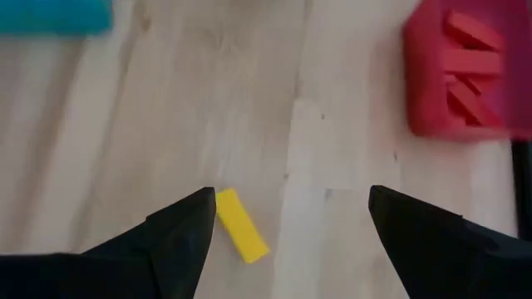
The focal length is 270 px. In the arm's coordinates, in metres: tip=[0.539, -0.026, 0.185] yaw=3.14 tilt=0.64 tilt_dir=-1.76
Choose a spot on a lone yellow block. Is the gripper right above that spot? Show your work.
Lone yellow block: pixel (242, 226)
Where the gripper would land: (253, 214)
Error right in the image: about -0.012 m
Error up in the image: about -0.013 m
Image right, in the arm's axes = (cos(yaw), sin(yaw)) = (cos(3.14), sin(3.14)) = (-1.000, 0.002)
Image up, in the arm's axes = (-sin(yaw), cos(yaw)) = (-0.002, -1.000)
Move = error right * image right + error up * image up = -0.012 * (-1.000, 0.002) + (-0.013) * (-0.002, -1.000) = (0.012, 0.013) m
Goal = tip + move = (0.539, -0.026) + (0.012, 0.013) = (0.551, -0.013) m
Distance to move = sqrt(0.012^2 + 0.013^2) = 0.018 m
Lined up (within 0.02 m)? 0.018 < 0.02, so yes
